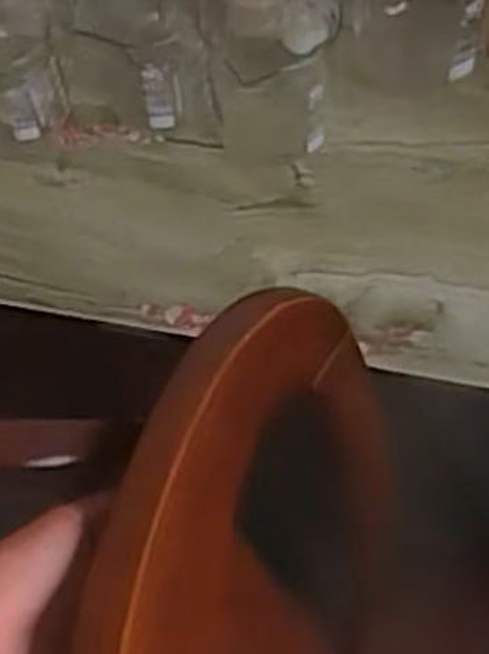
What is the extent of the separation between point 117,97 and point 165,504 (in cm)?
43.6

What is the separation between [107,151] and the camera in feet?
2.723

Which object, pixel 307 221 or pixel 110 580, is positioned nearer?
pixel 110 580

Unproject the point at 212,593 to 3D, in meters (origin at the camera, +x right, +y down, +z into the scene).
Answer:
(-0.018, 0.154, 0.588)

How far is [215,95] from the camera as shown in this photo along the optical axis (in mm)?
802

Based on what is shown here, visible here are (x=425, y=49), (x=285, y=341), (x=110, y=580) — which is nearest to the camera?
(x=110, y=580)

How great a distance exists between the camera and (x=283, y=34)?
2.773ft

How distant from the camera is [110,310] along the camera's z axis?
75.3cm

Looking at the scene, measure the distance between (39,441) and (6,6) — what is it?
0.401 meters

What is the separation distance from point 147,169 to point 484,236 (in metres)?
0.274

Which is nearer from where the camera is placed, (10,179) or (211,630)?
(211,630)

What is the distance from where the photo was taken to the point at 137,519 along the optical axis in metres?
0.509

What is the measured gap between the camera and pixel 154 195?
80.1 centimetres

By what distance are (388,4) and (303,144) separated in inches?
6.75

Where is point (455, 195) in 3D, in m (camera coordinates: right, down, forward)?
(0.168, -0.104, 0.794)

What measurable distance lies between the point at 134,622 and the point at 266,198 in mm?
393

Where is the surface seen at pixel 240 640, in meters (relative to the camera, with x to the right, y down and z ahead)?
(-0.002, 0.197, 0.640)

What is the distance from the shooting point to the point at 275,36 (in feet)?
2.763

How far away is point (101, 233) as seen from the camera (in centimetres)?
78.5

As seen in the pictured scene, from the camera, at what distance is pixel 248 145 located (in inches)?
32.17

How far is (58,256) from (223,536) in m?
0.287

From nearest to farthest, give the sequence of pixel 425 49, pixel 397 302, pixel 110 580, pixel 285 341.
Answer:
1. pixel 110 580
2. pixel 285 341
3. pixel 397 302
4. pixel 425 49

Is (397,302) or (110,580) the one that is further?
(397,302)
